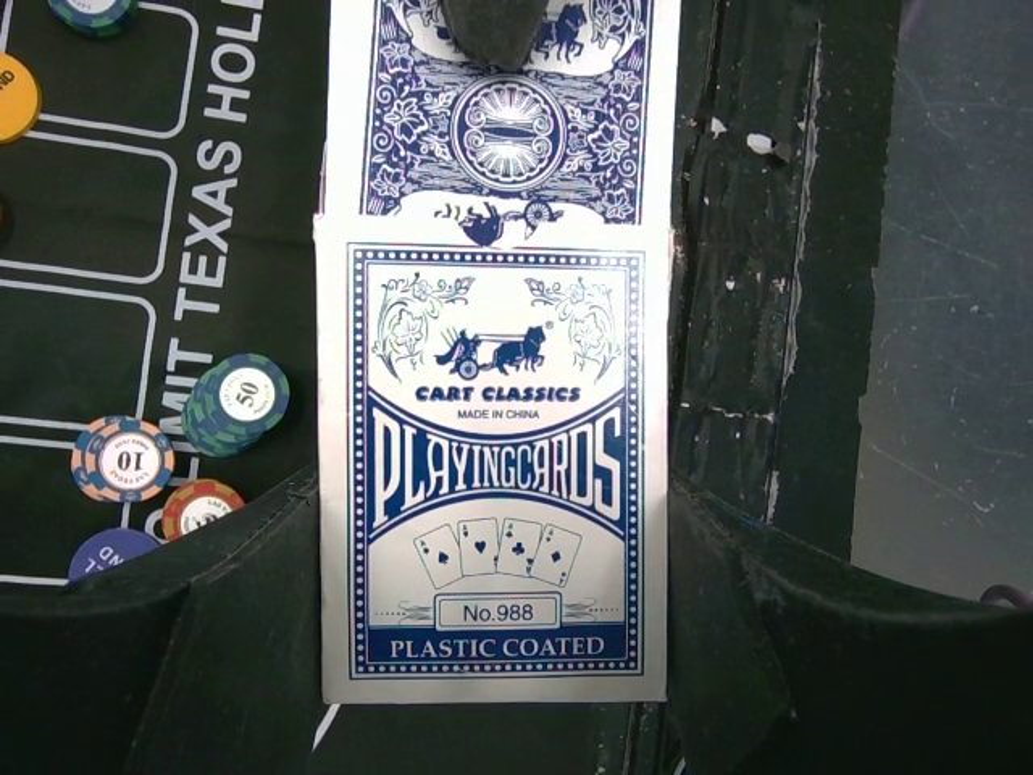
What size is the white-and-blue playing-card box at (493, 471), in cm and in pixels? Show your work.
True size ≈ 8.1 cm
Edge pixels: (493, 249), (493, 701)
Size in pixels = 701 - 249 = 452 px
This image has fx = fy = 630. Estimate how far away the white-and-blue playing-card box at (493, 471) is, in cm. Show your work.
Distance from the camera = focal length * true size / size in pixels = 630 * 8.1 / 452 = 11.3 cm
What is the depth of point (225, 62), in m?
0.338
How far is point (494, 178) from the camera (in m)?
0.114
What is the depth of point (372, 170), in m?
0.114
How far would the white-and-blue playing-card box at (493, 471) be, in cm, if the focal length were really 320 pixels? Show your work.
Distance from the camera = focal length * true size / size in pixels = 320 * 8.1 / 452 = 5.7 cm
